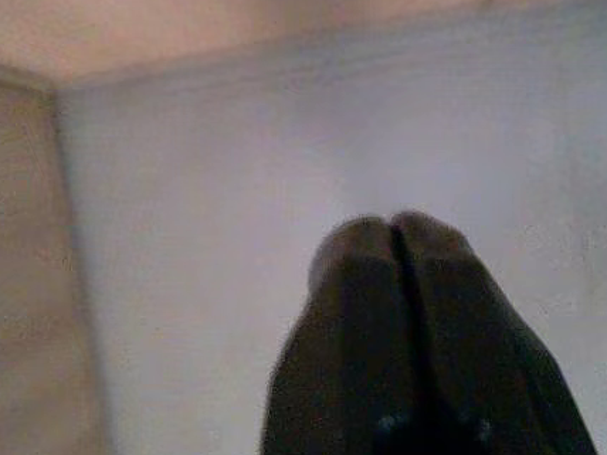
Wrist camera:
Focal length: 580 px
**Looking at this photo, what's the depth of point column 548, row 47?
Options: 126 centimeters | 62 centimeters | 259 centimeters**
62 centimeters

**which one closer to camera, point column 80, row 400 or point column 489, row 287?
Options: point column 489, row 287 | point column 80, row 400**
point column 489, row 287

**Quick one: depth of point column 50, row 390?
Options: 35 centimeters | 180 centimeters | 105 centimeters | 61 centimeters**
61 centimeters

